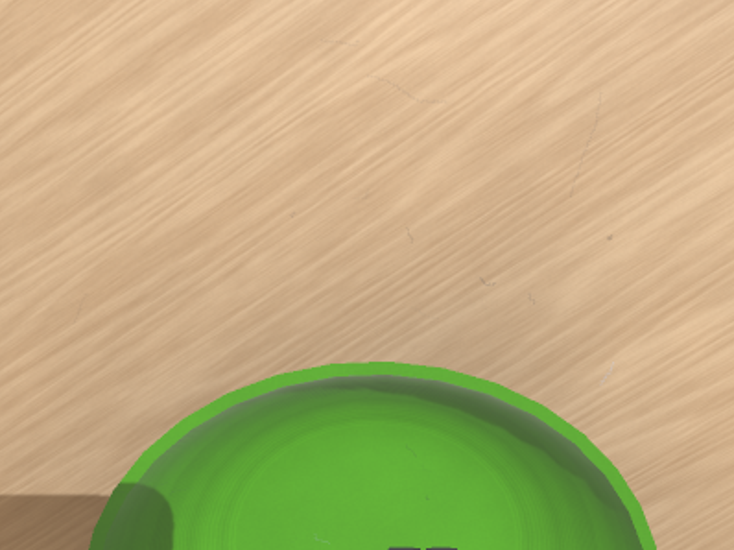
Give me the range from the camera to pixel (x=104, y=261). (in cm) Digits only.
Answer:
23.7
Depth of the bowl at (x=305, y=534) from the viewer? (in cm) Digits only.
Answer:
25.9
Report the depth difference of pixel (x=369, y=519) with respect to pixel (x=703, y=130). (in cm) Digits only.
Answer:
3.5
For this image, determine the depth of pixel (x=71, y=272). (in cm) Digits only.
Answer:
23.8
does the camera sit more than 37cm from pixel (x=500, y=390)
(Y/N)
Answer:
N
what depth is pixel (x=662, y=161) at
(in cm) Digits only.
Answer:
22.5
Range to pixel (x=308, y=91)? (in cm) Digits only.
Answer:
22.1
